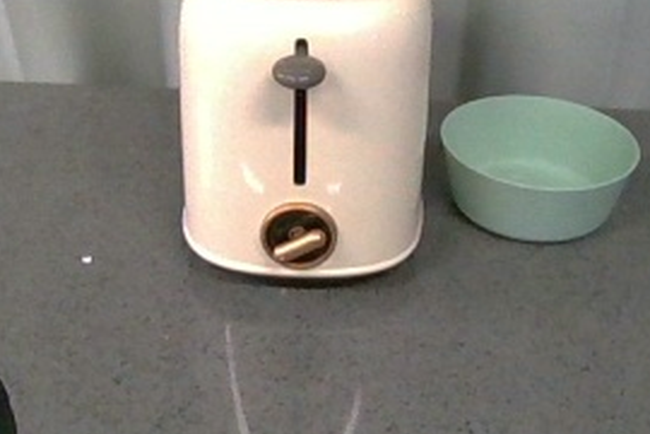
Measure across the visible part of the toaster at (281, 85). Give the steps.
Real size ≈ 12.2 cm
Edges: (181, 85), (427, 85)
Size in pixels = 427 − 181 = 246 px
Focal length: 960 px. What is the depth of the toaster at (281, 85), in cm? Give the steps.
Distance from the camera = focal length × real size ÷ size in pixels = 960 × 12.2 ÷ 246 = 47.6 cm
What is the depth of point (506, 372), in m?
0.477
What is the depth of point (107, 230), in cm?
58.4
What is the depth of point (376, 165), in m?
0.483
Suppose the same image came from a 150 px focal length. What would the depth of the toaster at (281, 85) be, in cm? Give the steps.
Distance from the camera = focal length × real size ÷ size in pixels = 150 × 12.2 ÷ 246 = 7.4 cm
